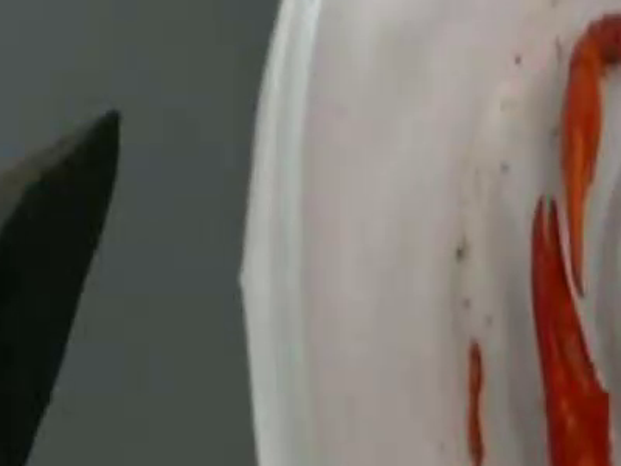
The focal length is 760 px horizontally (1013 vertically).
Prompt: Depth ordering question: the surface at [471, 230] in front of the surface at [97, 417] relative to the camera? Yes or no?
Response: Yes

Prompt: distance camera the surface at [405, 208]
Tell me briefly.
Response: Somewhere near 16.1 cm.

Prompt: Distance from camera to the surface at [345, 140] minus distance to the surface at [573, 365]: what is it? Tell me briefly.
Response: -2.8 cm.

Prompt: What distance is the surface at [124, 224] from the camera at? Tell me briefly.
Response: The depth is 24.5 cm.

